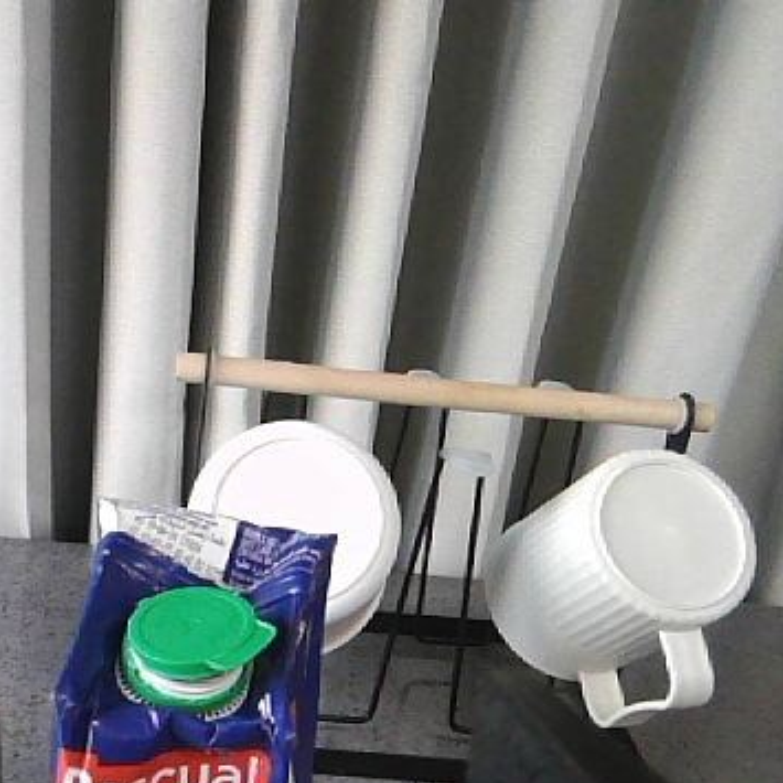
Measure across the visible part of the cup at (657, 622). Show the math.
Actual size ≈ 9.7 cm
Edge pixels: (566, 490), (709, 697)
Apparent size = √((709 − 566)² + (697 − 490)²) = 252 px
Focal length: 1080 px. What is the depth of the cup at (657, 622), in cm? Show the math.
Depth = focal length × actual size ÷ apparent size = 1080 × 9.7 ÷ 252 = 41.6 cm
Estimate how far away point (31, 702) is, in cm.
53.0
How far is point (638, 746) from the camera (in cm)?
54.5
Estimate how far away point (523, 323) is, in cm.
62.3
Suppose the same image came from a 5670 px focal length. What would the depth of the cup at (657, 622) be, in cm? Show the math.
Depth = focal length × actual size ÷ apparent size = 5670 × 9.7 ÷ 252 = 218.2 cm
